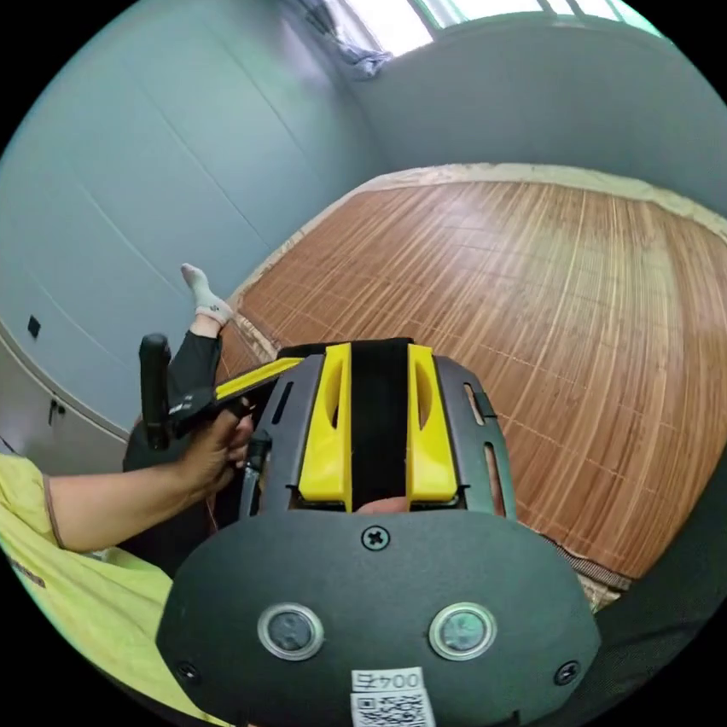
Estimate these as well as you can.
**Estimate depth: the surface at 554,200. [metres] Just the number.**
0.279

**How far off is the surface at 287,386 from whoever took this picture (metres)? Just the number.**
0.094

**The surface at 450,476 and the surface at 412,311: which one is nearer to the camera?**
surface at 450,476

**Next: depth of the surface at 318,276 minus depth of the surface at 305,317. [metres] Just the number.**
0.070

**How much distance separates the camera from the surface at 522,446 (metres)? Just the number.**
0.161

